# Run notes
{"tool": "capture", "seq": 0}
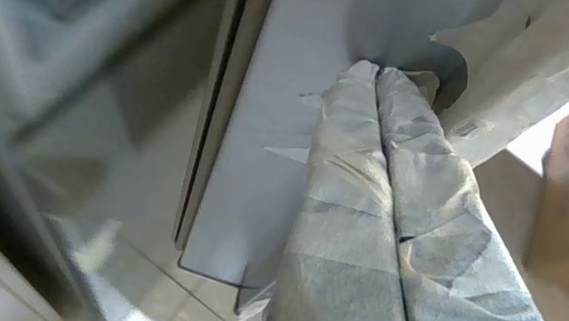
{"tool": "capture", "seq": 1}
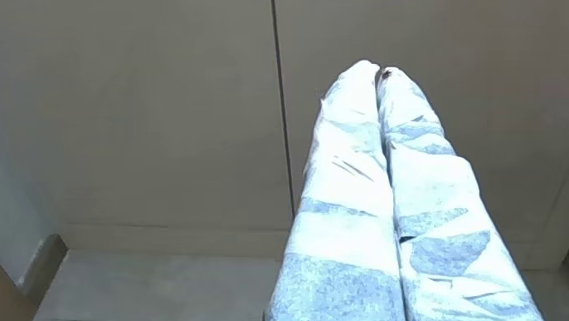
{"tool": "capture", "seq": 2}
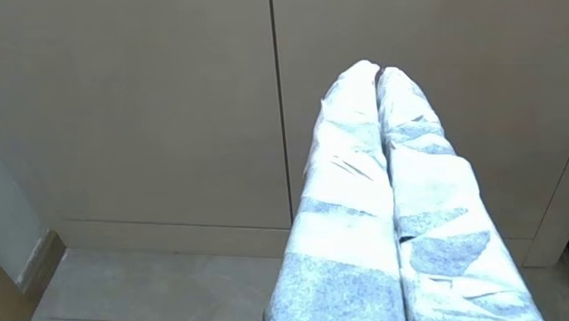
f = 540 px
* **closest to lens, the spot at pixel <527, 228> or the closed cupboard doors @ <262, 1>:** The closed cupboard doors @ <262, 1>.
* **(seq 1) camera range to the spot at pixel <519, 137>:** 35.4 in.
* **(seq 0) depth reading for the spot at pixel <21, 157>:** 17.2 in.
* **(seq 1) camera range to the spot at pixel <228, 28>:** 33.4 in.
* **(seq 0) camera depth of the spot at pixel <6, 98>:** 14.4 in.
